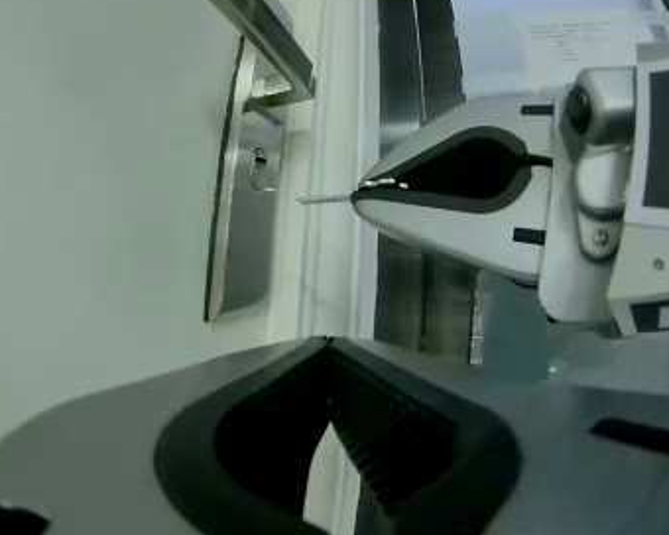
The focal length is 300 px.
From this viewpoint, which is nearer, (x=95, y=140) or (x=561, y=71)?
(x=95, y=140)

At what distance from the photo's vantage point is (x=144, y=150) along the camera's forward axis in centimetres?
14.4

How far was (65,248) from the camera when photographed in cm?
11.4

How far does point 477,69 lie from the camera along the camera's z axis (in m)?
0.548

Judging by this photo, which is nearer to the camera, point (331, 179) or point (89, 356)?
point (89, 356)

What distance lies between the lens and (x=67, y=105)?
0.097 m

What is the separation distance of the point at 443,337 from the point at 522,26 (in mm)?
754

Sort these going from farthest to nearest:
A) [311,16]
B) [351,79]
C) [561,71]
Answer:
[561,71] → [351,79] → [311,16]

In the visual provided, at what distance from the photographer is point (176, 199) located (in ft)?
0.565

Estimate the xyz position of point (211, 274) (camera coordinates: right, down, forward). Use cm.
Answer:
(-8.9, 0.7, 21.1)

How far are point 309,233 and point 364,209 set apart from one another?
13.1 cm

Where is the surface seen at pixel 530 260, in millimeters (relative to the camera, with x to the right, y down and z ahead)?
(79, 0, 110)

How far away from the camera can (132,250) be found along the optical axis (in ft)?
0.491

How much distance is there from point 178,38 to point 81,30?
69 millimetres

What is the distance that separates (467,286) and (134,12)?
0.653 m

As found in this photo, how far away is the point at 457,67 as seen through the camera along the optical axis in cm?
56.4

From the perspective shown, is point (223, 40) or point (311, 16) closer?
point (223, 40)

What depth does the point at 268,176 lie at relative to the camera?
24.2 cm

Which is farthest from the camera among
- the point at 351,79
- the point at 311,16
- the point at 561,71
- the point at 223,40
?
the point at 561,71

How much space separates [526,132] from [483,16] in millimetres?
740

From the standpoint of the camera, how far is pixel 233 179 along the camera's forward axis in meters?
0.207

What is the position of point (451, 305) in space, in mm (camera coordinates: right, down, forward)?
(240, 85, 609)

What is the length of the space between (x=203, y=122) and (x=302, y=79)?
79 millimetres
